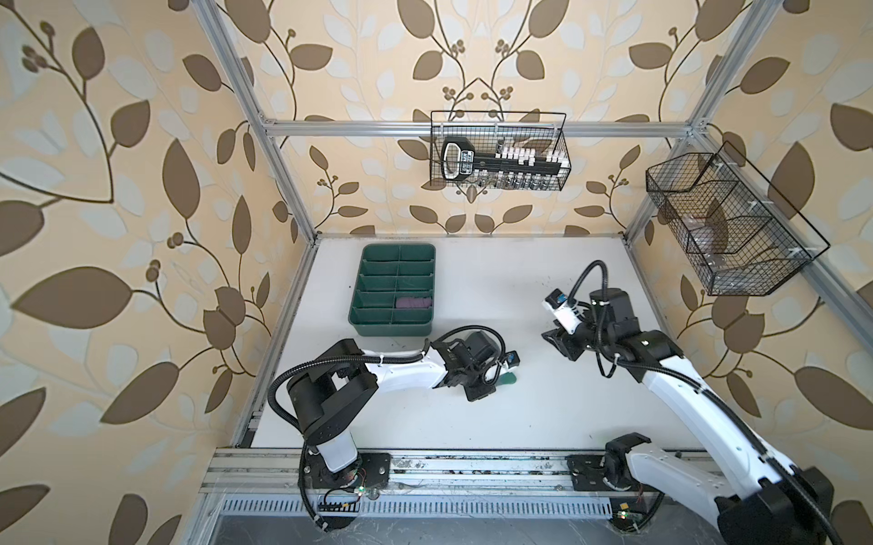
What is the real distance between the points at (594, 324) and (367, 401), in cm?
43.1
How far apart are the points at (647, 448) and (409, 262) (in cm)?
75.7
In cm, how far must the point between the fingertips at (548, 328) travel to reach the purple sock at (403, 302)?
41.5
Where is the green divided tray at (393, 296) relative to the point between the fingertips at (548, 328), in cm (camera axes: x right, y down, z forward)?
-40.2, -6.1, 18.1
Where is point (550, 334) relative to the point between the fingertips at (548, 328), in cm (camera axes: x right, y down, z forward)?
-2.0, 0.0, -8.0
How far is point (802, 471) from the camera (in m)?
0.40
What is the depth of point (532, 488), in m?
0.74
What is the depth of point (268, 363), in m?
0.97
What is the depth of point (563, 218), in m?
1.20
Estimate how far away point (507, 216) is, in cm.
119.3
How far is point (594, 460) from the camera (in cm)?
76.0
